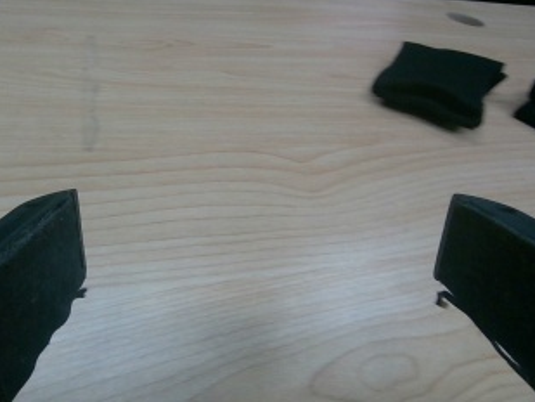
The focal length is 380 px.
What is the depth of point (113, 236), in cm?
16.8
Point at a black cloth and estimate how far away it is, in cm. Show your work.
Location: (435, 84)
Edges: (388, 66), (482, 97)
Apparent span = sqrt((482 - 388)**2 + (97 - 66)**2) = 99 px
Real span ~ 7.3 cm
Distance = focal length * real span / apparent span = 380 * 7.3 / 99 = 28.0 cm
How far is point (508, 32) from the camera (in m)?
0.490
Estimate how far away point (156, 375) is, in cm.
12.9
